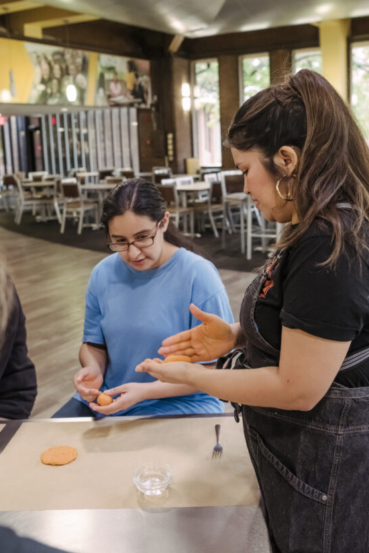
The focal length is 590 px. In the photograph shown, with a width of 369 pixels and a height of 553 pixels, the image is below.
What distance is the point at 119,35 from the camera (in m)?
12.3

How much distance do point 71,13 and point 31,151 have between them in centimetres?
803

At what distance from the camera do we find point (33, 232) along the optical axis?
33.7 ft

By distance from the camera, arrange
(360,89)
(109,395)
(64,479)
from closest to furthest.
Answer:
1. (64,479)
2. (109,395)
3. (360,89)

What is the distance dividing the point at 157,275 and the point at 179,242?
18cm

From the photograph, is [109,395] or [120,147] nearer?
[109,395]

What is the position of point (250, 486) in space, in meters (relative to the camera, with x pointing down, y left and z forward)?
(0.42, -0.13, 1.17)

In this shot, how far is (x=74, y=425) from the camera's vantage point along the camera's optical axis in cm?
146

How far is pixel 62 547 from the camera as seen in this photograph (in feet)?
3.38

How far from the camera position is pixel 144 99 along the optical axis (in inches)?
495

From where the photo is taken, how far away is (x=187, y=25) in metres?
8.26

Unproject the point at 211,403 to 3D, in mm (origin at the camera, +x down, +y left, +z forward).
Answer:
(381, -80, 1780)

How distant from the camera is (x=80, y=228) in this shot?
1001 centimetres

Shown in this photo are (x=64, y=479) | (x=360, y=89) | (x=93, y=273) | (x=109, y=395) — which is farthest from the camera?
(x=360, y=89)

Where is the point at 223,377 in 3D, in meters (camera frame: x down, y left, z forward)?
(0.18, -0.07, 1.05)

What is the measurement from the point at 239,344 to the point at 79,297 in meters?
4.52

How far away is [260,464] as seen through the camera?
112 cm

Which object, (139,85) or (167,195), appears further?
(139,85)

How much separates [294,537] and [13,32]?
432 inches

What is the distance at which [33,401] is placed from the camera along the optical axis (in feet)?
6.14

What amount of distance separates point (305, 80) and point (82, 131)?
607 inches

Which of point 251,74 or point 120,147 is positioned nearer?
point 251,74

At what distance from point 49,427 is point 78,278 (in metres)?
5.17
